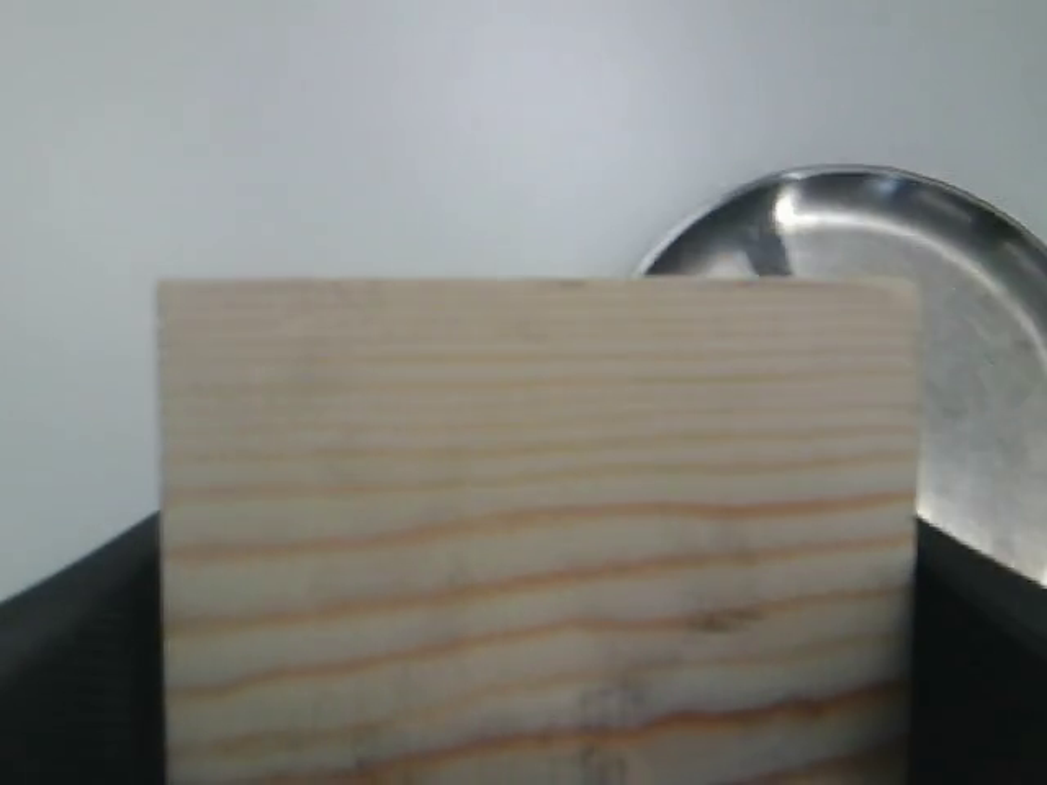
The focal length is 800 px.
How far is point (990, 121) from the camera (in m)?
0.42
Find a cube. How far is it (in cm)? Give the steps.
Location: (540, 524)
Endpoints: (162, 532), (913, 532)
Apparent span = 913 - 162 = 751 px
Actual span: about 7.7 cm
Distance from the camera = focal length * actual span / apparent span = 800 * 7.7 / 751 = 8.2 cm
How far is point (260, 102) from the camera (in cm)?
37.5
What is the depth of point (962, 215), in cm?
39.4
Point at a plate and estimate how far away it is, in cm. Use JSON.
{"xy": [966, 344], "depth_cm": 38.7}
